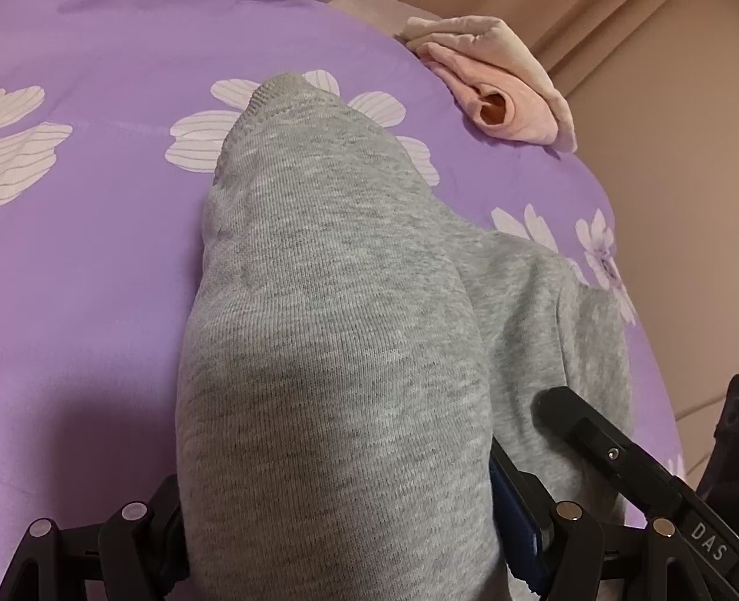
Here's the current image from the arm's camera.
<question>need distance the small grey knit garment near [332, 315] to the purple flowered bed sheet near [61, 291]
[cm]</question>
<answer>12.0 centimetres</answer>
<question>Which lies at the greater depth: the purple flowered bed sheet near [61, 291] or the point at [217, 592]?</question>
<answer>the purple flowered bed sheet near [61, 291]</answer>
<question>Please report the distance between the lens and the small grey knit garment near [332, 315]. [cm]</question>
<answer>8.6 centimetres</answer>
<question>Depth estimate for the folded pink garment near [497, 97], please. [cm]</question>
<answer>40.6 centimetres</answer>
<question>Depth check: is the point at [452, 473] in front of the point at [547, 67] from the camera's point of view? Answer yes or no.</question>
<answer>yes</answer>
